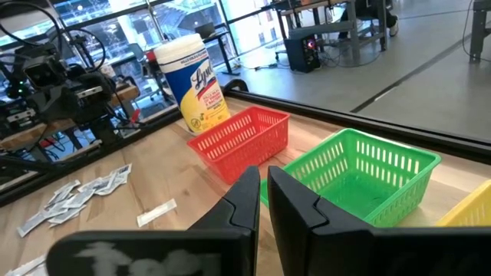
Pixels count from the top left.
1. How do I reposition the tool tip sideways and up or down so it's aimed at the yellow bin @ column 469, row 214 in centimeters?
Right: 15.9cm, down: 6.3cm.
2. Which way is the green bin @ column 365, row 171 from the fingertips, left or right, and how far in centimeters?
Right: 13.8cm.
3. how far do the fingers have to go forward to get to the yellow bin @ column 469, row 214
(in centimeters)
About 5.9cm.
